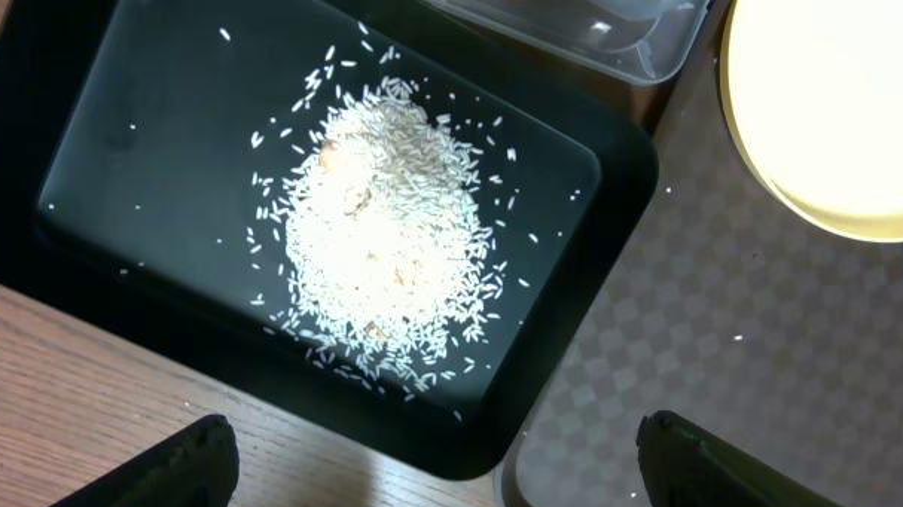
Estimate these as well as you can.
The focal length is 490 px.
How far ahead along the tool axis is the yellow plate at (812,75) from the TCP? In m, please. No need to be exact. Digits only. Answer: 0.19
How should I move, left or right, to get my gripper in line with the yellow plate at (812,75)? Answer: right
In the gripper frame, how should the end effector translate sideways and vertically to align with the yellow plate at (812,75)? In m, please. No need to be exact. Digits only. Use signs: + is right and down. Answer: [0.19, -0.05]
